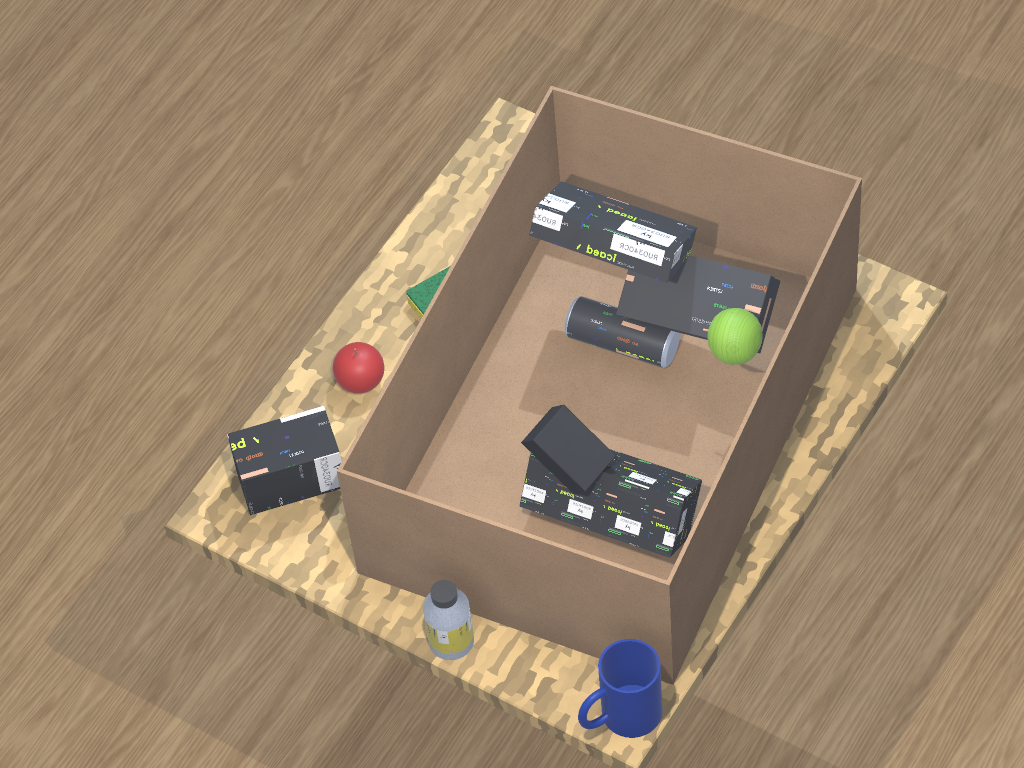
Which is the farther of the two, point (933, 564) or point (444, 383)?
point (933, 564)

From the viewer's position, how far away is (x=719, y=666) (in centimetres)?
451.4

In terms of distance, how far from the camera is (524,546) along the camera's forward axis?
130.63 inches

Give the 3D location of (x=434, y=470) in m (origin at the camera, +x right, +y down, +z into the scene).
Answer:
(-0.093, 0.104, 3.614)

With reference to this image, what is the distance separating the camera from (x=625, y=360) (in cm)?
368.8

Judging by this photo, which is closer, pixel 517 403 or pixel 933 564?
pixel 517 403

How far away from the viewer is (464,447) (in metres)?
3.630

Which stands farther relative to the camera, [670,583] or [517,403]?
[517,403]

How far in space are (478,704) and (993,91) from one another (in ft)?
4.721

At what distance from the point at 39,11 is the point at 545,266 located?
1878mm

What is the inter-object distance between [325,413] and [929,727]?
1.281 metres

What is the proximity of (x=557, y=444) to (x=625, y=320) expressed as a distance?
26.7 cm

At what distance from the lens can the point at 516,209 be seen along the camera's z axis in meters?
3.670

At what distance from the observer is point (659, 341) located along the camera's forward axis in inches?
143.30

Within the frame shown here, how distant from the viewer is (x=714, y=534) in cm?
338.9

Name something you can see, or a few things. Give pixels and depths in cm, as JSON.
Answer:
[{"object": "bottle", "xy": [448, 621], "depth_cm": 340.2}]

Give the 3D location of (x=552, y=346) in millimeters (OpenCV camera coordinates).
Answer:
(50, -46, 3707)

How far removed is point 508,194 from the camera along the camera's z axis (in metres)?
3.622
